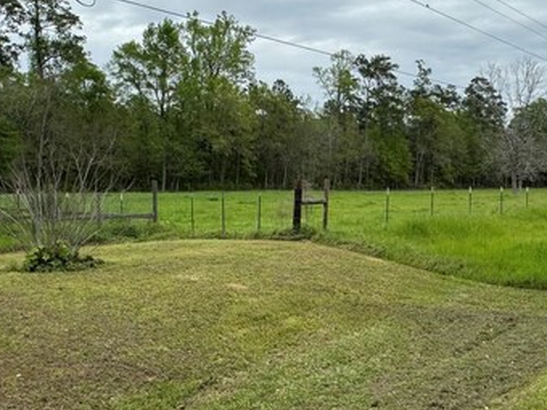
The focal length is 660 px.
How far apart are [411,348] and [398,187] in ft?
212

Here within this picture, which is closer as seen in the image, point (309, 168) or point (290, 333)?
point (290, 333)

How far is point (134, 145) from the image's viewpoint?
49280 mm

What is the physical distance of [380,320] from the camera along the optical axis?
8.17 metres

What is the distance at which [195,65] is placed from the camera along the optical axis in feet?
183

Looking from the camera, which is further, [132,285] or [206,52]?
[206,52]

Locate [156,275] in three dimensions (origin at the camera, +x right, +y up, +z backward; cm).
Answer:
(-153, -93, -889)

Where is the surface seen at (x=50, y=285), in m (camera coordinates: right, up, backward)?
(-2.62, -0.95, -8.04)

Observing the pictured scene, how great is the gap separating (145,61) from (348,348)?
163 ft

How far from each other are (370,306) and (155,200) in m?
8.68

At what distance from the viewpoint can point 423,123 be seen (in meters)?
71.6

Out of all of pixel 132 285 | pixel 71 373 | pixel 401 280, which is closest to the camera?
pixel 71 373

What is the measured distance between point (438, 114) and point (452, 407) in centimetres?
6927

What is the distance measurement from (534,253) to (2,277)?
33.3ft

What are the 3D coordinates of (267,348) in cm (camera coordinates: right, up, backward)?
(-5, -143, -668)

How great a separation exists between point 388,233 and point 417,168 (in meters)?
59.0

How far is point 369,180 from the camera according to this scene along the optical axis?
68.4m

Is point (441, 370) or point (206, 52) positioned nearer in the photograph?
point (441, 370)

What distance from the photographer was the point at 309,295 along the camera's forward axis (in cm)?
879

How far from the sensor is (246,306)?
25.7 feet

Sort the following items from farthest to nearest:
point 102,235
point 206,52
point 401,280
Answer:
point 206,52
point 102,235
point 401,280

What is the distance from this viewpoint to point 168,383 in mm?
5486

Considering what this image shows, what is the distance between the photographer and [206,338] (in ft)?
21.7
